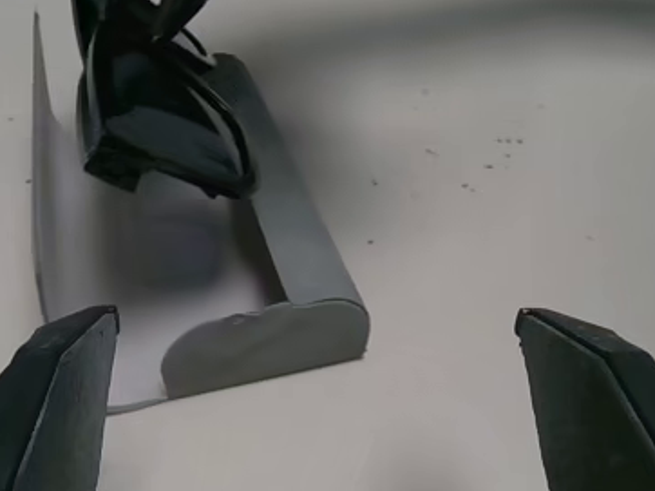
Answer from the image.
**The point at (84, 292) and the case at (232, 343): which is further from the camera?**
The point at (84, 292)

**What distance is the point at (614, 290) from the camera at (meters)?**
About 0.227 m

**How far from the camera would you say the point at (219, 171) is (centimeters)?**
About 18.8 cm

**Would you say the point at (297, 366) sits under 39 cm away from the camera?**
Yep

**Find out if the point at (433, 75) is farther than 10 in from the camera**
Yep

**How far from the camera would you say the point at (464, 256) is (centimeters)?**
About 24.1 cm

